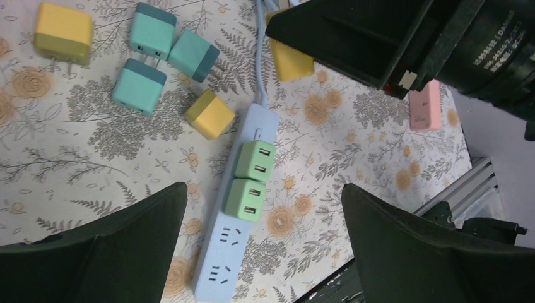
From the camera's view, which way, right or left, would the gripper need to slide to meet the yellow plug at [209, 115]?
Left
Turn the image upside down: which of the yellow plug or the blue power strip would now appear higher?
The blue power strip
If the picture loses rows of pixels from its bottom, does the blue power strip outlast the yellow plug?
No
